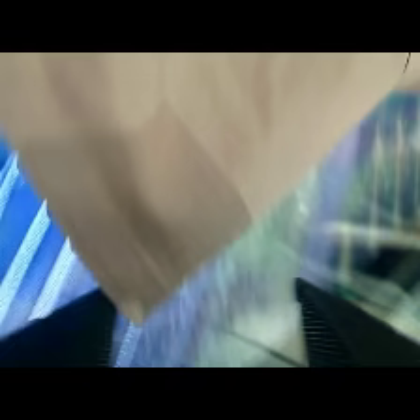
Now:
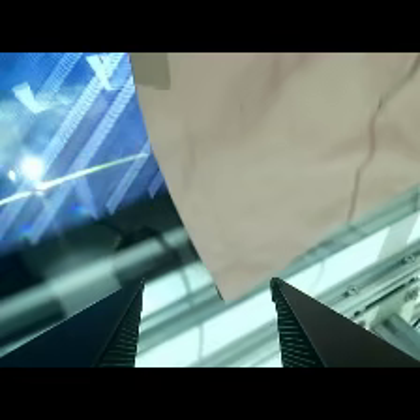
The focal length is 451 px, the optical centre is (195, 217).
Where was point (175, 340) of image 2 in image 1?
out of view
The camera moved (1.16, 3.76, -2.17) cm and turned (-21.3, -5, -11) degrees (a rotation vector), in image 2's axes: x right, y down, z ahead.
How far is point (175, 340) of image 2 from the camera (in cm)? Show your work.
In image 1: out of view, so can't triangulate
Depth ≈ 32.5 cm
